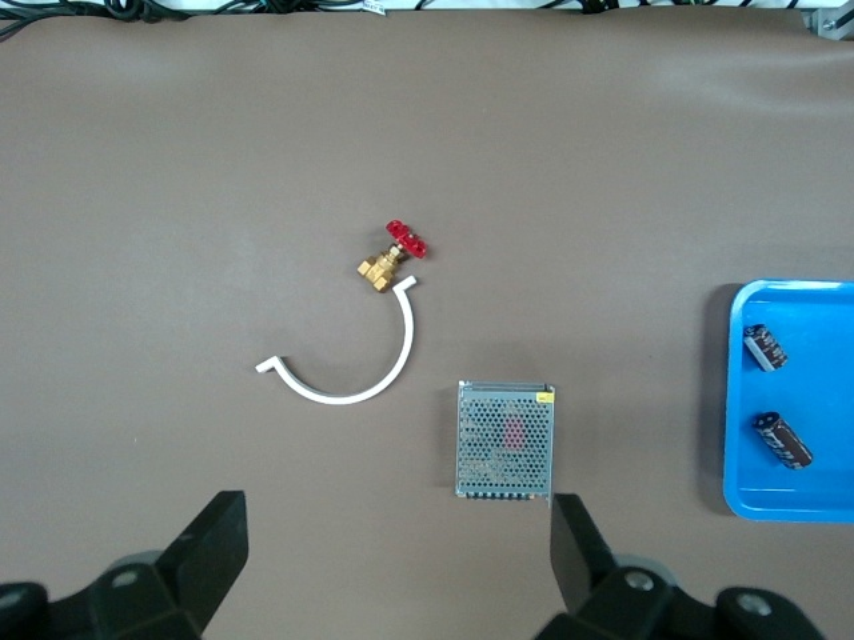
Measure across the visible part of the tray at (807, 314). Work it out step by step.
True span: about 26.2 cm
Edges: (788, 280), (788, 520)
Span in pixels = 520 - 280 = 240 px
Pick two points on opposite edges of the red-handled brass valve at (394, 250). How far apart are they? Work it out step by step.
True span: about 7.2 cm
Edges: (366, 279), (412, 233)
Span in pixels = sqrt((412 - 366)^2 + (279 - 233)^2) = 65 px
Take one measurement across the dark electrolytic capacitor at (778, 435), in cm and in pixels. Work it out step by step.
True span: about 6.8 cm
Edges: (761, 415), (804, 466)
Span in pixels = sqrt((804 - 761)^2 + (466 - 415)^2) = 67 px
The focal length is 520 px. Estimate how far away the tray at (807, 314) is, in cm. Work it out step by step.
Distance = focal length * true span / span in pixels = 520 * 26.2 / 240 = 56.8 cm
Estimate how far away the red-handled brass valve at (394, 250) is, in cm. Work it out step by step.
Distance = focal length * true span / span in pixels = 520 * 7.2 / 65 = 57.6 cm
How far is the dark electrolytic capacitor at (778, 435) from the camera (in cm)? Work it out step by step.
Distance = focal length * true span / span in pixels = 520 * 6.8 / 67 = 52.8 cm
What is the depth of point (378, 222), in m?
0.580
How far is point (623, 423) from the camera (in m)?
0.585
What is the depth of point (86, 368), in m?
0.580
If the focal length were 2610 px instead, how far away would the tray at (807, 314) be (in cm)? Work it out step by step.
Distance = focal length * true span / span in pixels = 2610 * 26.2 / 240 = 284.9 cm
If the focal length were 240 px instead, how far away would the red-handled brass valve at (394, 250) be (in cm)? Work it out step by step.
Distance = focal length * true span / span in pixels = 240 * 7.2 / 65 = 26.6 cm
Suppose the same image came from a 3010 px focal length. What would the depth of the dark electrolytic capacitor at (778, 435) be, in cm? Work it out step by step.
Distance = focal length * true span / span in pixels = 3010 * 6.8 / 67 = 305.5 cm
